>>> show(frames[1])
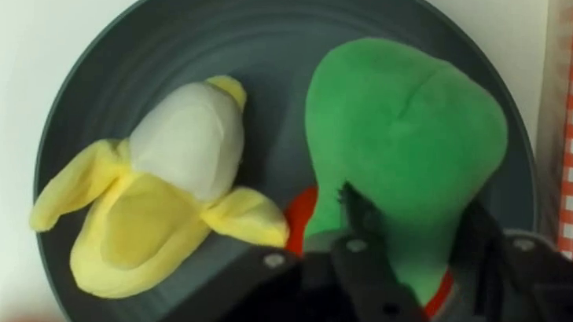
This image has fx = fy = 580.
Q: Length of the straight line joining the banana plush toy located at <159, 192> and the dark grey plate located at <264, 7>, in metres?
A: 0.109 metres
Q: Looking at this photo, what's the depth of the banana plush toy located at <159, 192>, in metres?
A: 0.257 metres
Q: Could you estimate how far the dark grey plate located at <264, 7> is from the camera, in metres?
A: 0.292 metres
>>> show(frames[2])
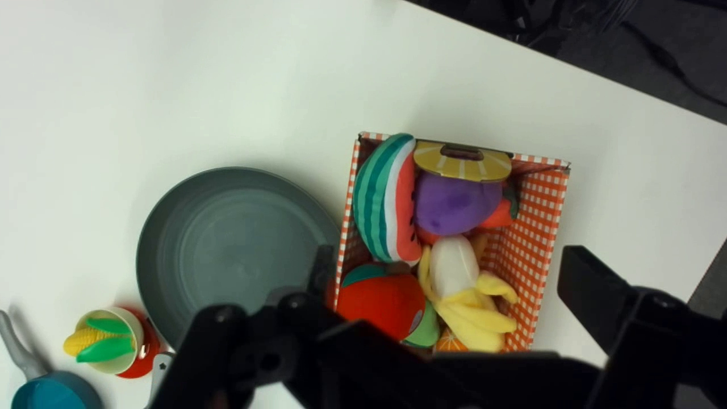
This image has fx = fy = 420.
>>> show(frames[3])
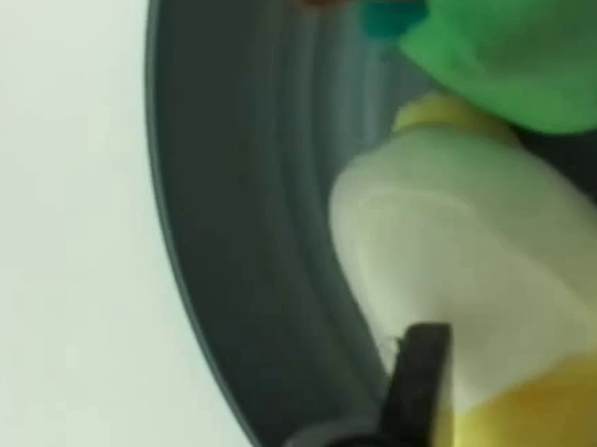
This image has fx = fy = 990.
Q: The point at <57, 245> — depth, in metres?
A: 0.287 metres
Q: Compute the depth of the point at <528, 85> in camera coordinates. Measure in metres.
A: 0.138 metres
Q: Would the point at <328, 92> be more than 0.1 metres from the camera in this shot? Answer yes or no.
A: yes
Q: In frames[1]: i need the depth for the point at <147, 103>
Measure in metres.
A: 0.312 metres
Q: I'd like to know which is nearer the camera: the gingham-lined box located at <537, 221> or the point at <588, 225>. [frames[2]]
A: the gingham-lined box located at <537, 221>
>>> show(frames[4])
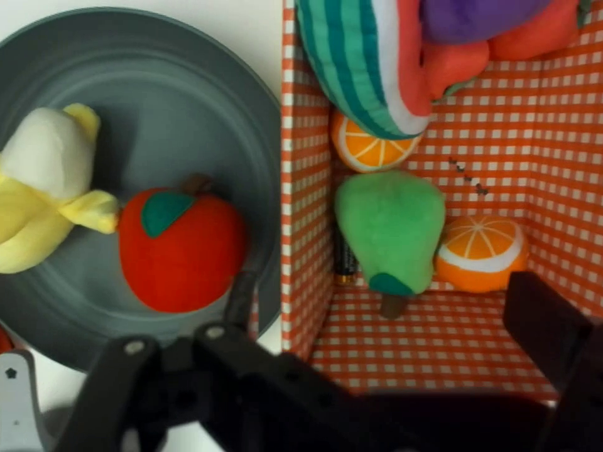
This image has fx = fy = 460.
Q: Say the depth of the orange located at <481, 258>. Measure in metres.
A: 0.278 metres
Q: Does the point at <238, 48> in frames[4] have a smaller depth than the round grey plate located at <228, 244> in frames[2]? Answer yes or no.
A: yes
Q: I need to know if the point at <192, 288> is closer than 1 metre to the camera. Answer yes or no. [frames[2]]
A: yes
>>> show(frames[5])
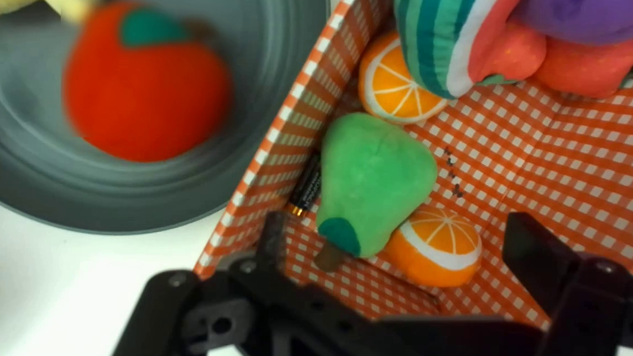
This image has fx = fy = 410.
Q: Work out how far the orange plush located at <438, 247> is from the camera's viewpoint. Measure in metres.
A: 0.232 metres
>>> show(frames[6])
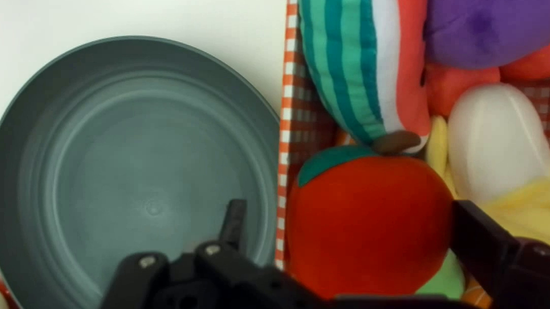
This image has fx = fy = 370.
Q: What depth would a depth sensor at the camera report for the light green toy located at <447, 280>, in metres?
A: 0.212 metres
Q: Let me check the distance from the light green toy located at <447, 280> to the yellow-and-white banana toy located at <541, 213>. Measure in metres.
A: 0.067 metres
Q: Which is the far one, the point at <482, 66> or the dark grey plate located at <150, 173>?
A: the dark grey plate located at <150, 173>
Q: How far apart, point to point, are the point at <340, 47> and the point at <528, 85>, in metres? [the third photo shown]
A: 0.083 metres
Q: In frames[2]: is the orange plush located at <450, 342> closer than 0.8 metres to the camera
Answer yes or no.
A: yes
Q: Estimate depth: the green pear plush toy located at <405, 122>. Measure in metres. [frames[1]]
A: 0.146 metres
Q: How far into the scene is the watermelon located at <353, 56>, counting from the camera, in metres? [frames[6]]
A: 0.153 metres
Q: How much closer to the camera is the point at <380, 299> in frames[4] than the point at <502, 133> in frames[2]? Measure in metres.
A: 0.107 metres
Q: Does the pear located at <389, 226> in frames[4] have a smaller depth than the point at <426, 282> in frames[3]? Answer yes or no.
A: no
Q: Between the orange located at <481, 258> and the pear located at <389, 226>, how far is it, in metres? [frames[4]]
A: 0.060 metres
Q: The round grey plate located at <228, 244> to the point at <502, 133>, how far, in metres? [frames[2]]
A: 0.333 metres
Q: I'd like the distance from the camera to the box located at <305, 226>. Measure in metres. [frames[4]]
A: 0.256 metres
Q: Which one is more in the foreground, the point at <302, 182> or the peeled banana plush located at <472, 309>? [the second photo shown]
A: the peeled banana plush located at <472, 309>
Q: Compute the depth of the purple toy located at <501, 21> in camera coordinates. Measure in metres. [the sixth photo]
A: 0.145 metres
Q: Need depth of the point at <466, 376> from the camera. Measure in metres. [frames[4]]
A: 0.270 metres
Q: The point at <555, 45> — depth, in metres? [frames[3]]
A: 0.130 metres
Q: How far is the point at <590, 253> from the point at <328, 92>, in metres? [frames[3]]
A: 0.083 metres
